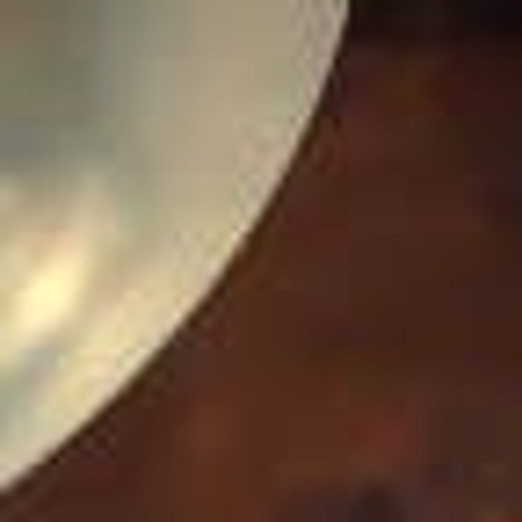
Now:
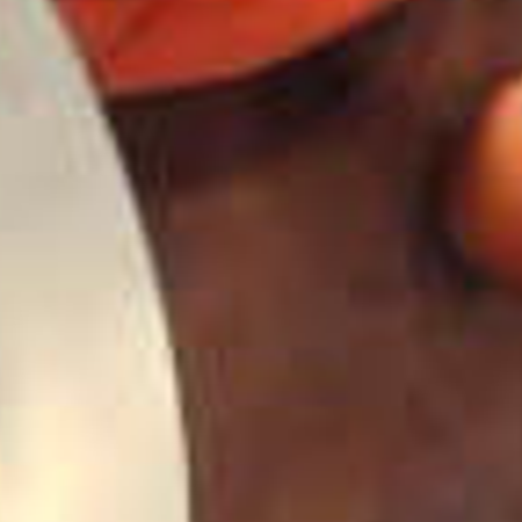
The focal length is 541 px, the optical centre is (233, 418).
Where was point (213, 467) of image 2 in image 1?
[307, 294]
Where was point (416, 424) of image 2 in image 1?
[502, 349]
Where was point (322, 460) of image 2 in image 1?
[405, 336]
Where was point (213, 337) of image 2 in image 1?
[349, 178]
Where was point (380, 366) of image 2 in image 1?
[489, 278]
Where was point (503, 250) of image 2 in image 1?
out of view
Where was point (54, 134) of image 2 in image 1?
out of view
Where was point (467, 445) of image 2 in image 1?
out of view
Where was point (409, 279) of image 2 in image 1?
out of view
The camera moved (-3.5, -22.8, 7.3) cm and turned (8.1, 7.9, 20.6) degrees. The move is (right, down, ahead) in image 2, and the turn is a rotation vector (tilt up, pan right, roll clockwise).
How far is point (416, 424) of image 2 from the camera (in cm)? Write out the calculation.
Same point in image 1: (502, 349)
Lens distortion: too large to triangulate
Depth ≈ 151.6 cm
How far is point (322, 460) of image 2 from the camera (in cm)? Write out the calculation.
Same point in image 1: (405, 336)
Lens distortion: too large to triangulate
Depth ≈ 133.2 cm
